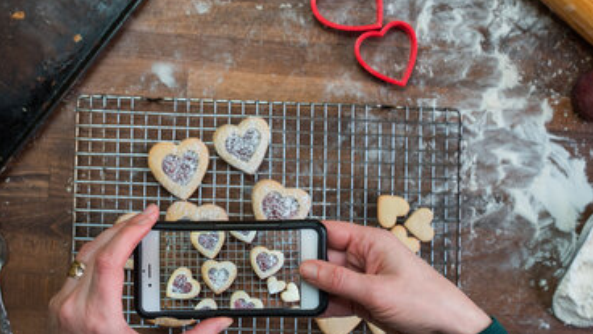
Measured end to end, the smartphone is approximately 16.8 centimetres.
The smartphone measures 8.4 centimetres across.
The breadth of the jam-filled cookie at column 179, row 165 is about 5.4 centimetres.
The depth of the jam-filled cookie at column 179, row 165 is 76.4 centimetres.
